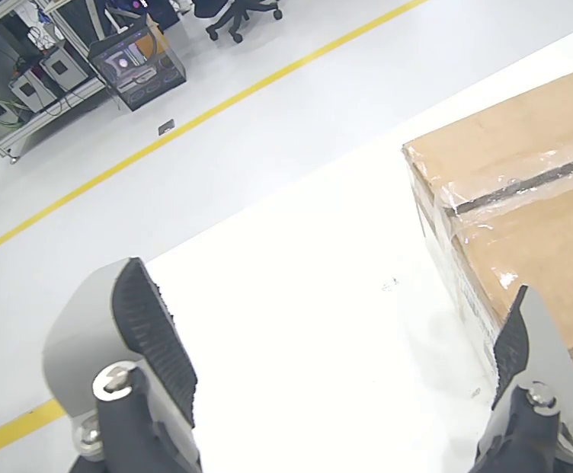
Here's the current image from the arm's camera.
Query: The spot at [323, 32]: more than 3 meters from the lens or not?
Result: no
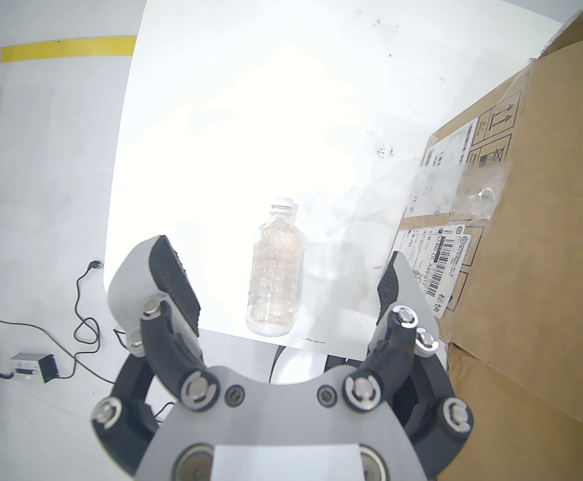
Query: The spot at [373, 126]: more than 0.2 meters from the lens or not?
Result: yes
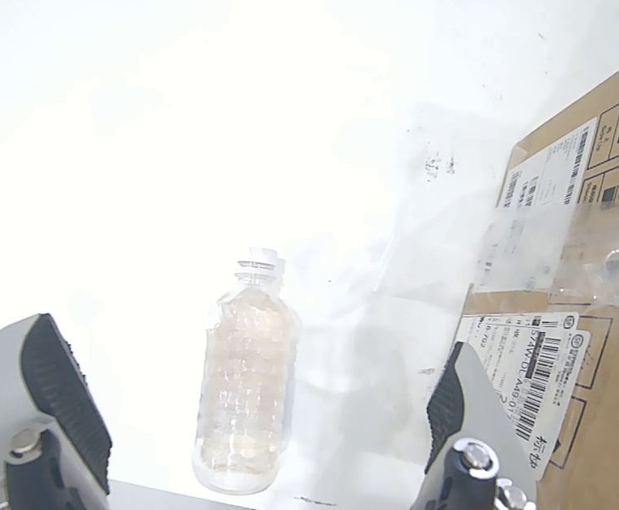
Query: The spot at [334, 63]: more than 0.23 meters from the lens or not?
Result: yes
